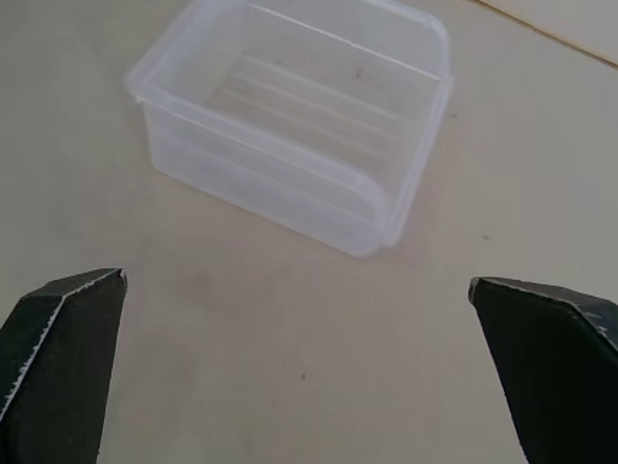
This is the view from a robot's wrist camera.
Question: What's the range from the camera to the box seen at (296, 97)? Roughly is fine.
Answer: 27 centimeters

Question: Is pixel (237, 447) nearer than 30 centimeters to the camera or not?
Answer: yes

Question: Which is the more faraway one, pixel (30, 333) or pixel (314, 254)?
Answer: pixel (314, 254)

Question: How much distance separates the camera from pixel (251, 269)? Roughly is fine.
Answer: 21 centimeters

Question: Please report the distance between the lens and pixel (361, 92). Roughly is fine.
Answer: 28 centimeters

